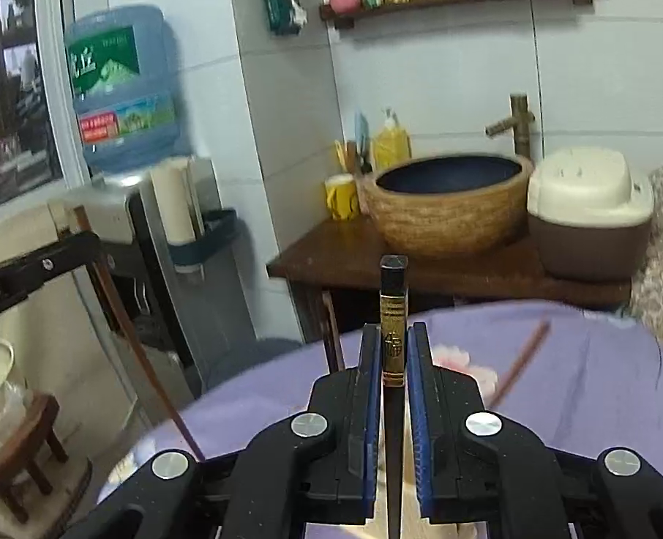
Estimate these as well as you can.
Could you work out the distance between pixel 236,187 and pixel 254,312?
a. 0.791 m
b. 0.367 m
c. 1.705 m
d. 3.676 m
b
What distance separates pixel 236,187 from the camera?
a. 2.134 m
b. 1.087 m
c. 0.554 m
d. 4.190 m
b
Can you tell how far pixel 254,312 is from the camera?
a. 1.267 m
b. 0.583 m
a
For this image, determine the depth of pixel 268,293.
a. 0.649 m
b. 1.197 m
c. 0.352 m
b
